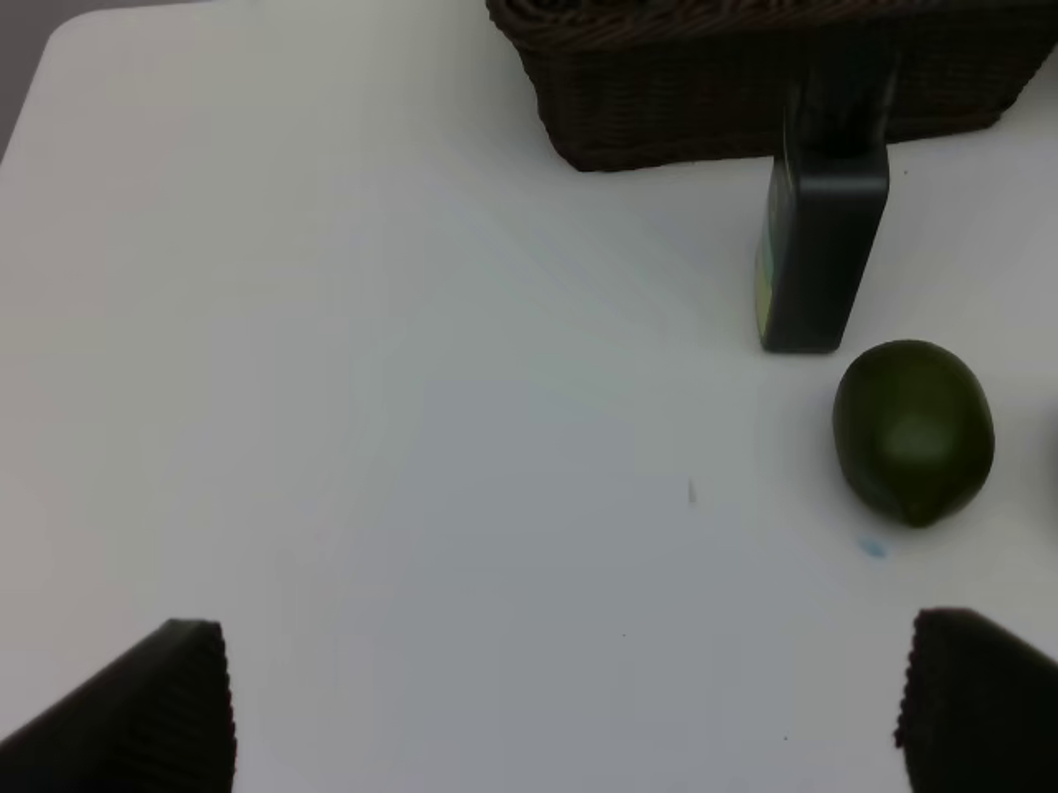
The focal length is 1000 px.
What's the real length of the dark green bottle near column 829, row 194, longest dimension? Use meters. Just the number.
0.137
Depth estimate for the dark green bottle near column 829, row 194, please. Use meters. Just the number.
0.368
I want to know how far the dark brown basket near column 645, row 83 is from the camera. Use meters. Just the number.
0.461
